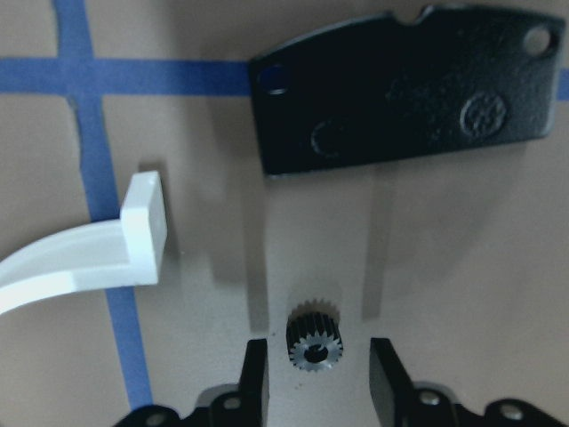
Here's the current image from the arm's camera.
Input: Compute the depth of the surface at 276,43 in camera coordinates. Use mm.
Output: 117
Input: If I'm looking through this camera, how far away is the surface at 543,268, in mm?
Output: 166
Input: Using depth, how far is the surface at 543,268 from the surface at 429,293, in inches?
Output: 1.9
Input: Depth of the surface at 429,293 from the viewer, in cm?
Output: 16.5
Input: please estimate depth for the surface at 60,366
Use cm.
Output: 16.1
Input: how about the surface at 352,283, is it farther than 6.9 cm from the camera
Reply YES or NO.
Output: YES
